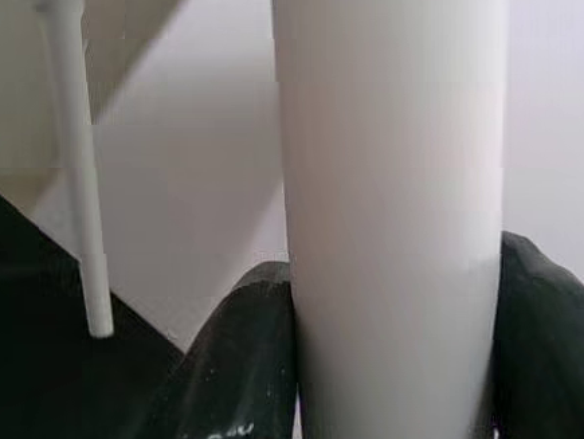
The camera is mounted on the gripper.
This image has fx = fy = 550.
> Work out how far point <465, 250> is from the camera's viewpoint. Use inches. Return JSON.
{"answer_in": 2.7}
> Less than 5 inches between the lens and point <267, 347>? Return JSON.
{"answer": true}
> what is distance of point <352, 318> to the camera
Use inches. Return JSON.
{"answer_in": 2.8}
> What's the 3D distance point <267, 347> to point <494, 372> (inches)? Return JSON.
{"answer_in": 1.3}
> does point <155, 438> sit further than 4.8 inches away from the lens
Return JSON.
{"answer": false}
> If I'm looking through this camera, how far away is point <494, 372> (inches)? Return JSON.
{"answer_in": 3.0}
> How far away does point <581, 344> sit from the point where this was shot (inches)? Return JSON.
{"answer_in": 2.4}
